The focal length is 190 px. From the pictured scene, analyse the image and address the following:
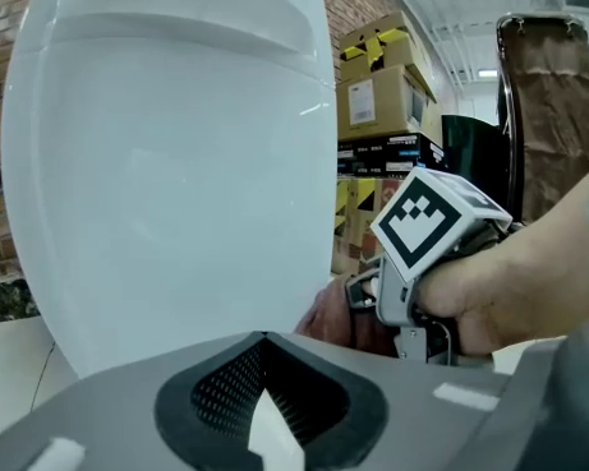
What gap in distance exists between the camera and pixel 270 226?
0.175m

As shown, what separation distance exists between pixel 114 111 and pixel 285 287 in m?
0.212

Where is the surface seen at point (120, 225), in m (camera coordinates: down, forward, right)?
(-0.007, 0.093, -0.109)

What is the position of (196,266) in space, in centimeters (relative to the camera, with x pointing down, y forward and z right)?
(2.4, 13.5, -7.5)

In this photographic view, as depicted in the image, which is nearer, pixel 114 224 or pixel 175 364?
pixel 175 364

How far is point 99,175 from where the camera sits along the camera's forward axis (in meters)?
0.077

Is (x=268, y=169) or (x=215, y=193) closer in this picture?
(x=215, y=193)

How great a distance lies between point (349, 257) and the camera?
0.588 m

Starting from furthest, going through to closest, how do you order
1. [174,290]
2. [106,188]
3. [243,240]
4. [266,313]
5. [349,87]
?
1. [349,87]
2. [266,313]
3. [243,240]
4. [174,290]
5. [106,188]

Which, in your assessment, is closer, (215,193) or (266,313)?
(215,193)

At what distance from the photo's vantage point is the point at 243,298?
6.76 inches

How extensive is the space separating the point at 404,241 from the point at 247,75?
0.570ft

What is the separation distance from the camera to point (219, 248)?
145 millimetres

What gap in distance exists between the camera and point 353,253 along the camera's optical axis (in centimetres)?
57.6

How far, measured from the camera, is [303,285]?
22.5cm

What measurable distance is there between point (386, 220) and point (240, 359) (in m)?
0.143

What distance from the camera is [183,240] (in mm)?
124

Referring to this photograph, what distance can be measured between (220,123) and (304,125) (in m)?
0.086

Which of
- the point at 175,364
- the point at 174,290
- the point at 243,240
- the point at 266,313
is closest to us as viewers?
the point at 175,364

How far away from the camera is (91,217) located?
0.258 ft

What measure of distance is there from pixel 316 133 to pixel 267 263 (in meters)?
0.141

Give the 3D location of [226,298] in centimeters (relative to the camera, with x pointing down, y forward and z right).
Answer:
(5.7, 16.0, -5.9)

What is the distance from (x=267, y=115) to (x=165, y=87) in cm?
8.2
